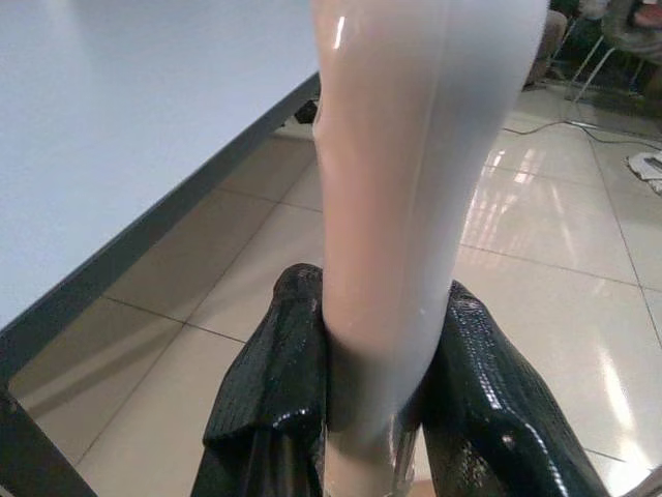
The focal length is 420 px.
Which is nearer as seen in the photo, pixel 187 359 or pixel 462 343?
pixel 462 343

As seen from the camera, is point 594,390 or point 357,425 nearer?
point 357,425

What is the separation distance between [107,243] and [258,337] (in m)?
0.119

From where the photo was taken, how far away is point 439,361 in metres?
0.064

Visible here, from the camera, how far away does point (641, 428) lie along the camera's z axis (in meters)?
0.800

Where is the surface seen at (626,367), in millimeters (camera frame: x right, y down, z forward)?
(623, 254, 896)

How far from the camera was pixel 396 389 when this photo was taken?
67 millimetres

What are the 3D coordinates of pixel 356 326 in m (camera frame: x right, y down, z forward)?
(0.003, 0.012, 0.063)

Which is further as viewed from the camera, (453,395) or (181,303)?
(181,303)

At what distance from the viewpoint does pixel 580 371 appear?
88.2 cm

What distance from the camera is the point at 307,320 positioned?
65 millimetres

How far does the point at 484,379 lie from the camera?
5.7 cm

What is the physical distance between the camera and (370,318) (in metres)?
0.061

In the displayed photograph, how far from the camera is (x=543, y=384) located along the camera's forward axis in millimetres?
60

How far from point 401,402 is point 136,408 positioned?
2.739ft

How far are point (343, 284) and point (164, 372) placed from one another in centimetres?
86.5
